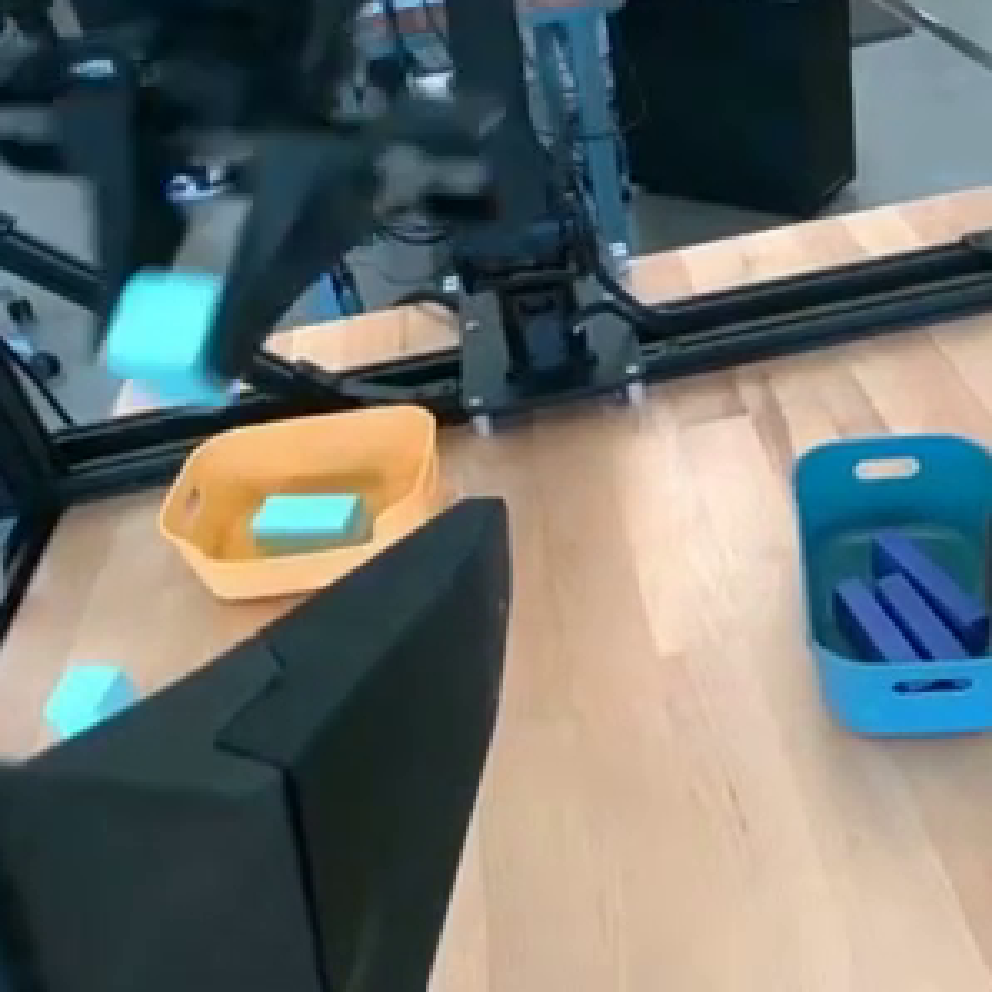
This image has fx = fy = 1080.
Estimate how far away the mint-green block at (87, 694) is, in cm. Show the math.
Physical span ≈ 4.2 cm
Endpoints: (49, 715), (125, 674)
Span in the image = sqrt((125 - 49)^2 + (715 - 674)^2) = 86 px
Depth = focal length * physical span / span in the image = 1080 * 4.2 / 86 = 52.7 cm
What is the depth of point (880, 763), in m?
0.48
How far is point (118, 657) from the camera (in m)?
0.60
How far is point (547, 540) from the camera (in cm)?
63.4
